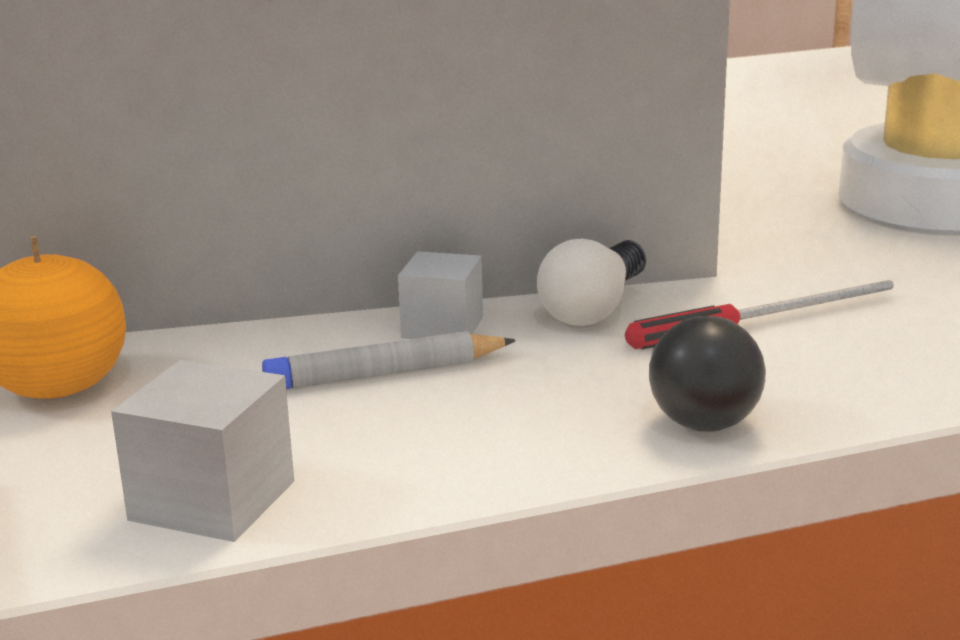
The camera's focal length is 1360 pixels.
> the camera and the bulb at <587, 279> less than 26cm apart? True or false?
false
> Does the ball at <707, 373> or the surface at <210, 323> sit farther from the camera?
The surface at <210, 323>, I'd say.
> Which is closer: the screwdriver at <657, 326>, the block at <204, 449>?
It's the block.
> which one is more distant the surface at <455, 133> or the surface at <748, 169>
The surface at <748, 169> is the farther one.
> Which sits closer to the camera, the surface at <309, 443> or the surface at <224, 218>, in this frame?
The surface at <309, 443>.
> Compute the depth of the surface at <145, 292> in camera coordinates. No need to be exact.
Depth: 60cm.
